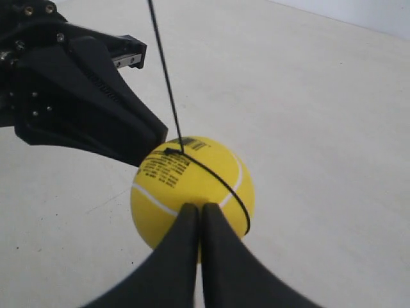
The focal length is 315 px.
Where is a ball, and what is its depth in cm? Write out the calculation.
Pixel: (192, 176)
Edge pixels: (130, 197), (252, 182)
Apparent span = sqrt((252 - 130)^2 + (197 - 182)^2) = 123 px
True span ≈ 4.9 cm
Distance from the camera = focal length * true span / apparent span = 315 * 4.9 / 123 = 12.5 cm
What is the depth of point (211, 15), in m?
0.675
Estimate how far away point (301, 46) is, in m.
0.533
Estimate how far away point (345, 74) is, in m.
0.453
